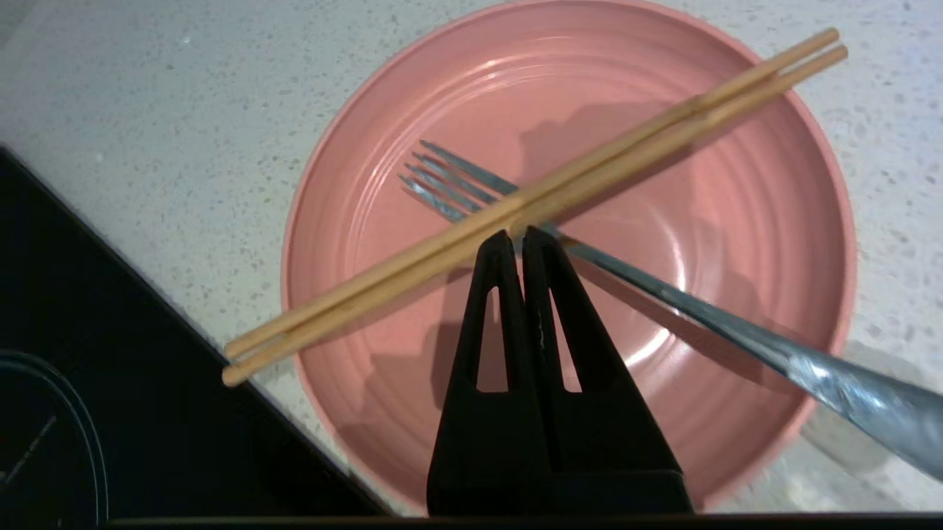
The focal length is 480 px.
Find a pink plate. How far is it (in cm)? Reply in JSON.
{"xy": [538, 76], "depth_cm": 20.0}
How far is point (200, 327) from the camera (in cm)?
23.1
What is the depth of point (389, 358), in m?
0.196
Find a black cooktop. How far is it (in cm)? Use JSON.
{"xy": [135, 442], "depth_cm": 21.8}
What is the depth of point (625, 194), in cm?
18.3
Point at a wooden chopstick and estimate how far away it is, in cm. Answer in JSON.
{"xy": [561, 190], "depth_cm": 16.1}
